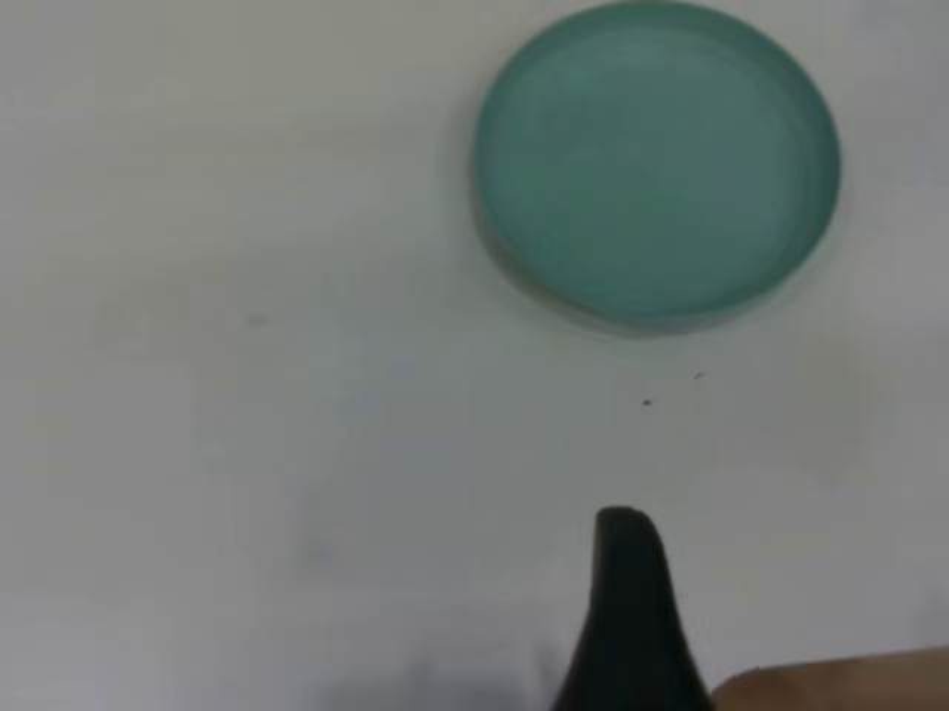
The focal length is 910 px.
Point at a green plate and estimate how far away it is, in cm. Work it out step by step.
Pixel: (657, 148)
Edge pixels: (483, 204), (831, 117)
Apparent span = sqrt((831 - 483)**2 + (204 - 117)**2) = 359 px
True span ~ 20.2 cm
Depth = focal length * true span / apparent span = 910 * 20.2 / 359 = 51.2 cm
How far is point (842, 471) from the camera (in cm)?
46.3
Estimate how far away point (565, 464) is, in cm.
46.4
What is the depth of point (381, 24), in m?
0.55
